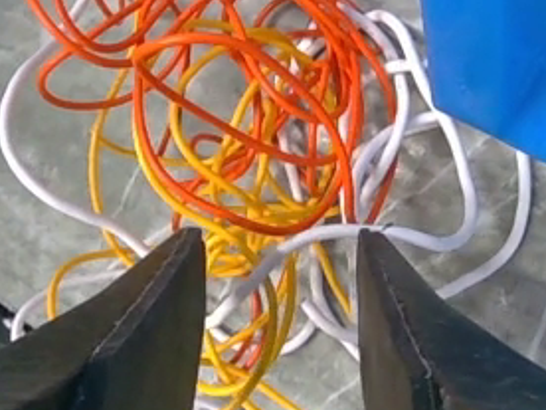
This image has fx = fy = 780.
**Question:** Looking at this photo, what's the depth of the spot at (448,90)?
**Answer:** Depth: 11.6 cm.

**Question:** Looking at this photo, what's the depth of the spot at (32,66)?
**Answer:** Depth: 24.6 cm.

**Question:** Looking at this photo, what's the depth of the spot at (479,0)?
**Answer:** Depth: 8.9 cm.

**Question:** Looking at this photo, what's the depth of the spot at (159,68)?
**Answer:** Depth: 22.0 cm.

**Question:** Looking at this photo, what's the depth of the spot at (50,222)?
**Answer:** Depth: 25.3 cm.

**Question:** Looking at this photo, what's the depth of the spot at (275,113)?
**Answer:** Depth: 18.7 cm.

